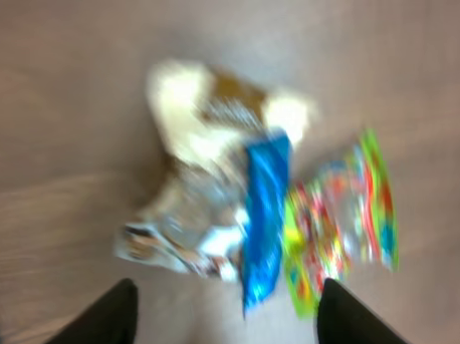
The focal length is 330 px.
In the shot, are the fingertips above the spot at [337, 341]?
Yes
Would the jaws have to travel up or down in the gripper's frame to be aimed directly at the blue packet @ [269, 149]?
Down
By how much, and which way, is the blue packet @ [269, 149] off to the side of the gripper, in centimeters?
4.5 cm right
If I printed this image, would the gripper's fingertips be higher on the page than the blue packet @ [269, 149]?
No
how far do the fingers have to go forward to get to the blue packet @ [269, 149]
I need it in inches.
Around 8.9 in
